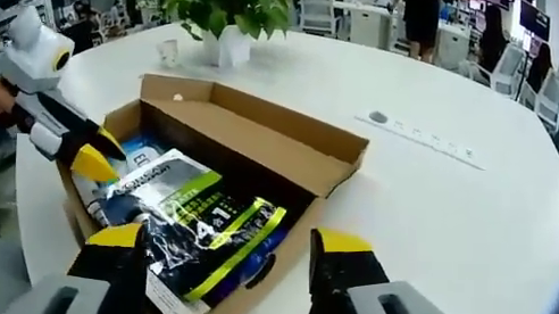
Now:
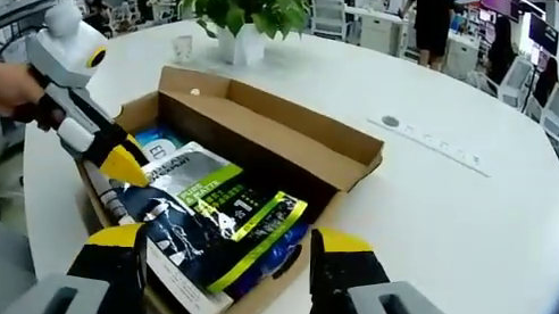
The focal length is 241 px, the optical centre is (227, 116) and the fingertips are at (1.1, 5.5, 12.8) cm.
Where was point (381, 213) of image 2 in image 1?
[369, 213]
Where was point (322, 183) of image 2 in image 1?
[299, 189]
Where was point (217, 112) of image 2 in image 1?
[196, 118]
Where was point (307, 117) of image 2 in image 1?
[290, 118]
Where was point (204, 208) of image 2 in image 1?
[183, 217]
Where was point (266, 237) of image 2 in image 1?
[244, 245]
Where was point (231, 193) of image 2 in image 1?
[209, 201]
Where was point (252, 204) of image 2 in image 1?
[231, 211]
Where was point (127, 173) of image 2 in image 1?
[97, 173]
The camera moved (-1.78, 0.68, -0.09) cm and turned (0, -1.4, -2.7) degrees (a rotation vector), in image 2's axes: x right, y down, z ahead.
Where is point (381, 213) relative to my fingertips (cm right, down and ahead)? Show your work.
Match in image 1: (369, 213)
Lens distortion: too large to triangulate
Estimated depth: about 23.2 cm
Right of the camera: about 18.7 cm
Down from the camera: about 11.8 cm
Offset = (right, down, depth) - fingertips = (18.7, 11.8, 23.2) - (1.1, 5.5, 12.8) = (17.6, 6.3, 10.4) cm
Between the fingers? no
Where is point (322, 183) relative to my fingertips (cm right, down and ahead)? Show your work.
Match in image 1: (299, 189)
Lens distortion: too large to triangulate
Estimated depth: about 18.1 cm
Right of the camera: about 7.8 cm
Down from the camera: about 5.5 cm
Offset = (right, down, depth) - fingertips = (7.8, 5.5, 18.1) - (1.1, 5.5, 12.8) = (6.7, 0.0, 5.3) cm
Between the fingers? no
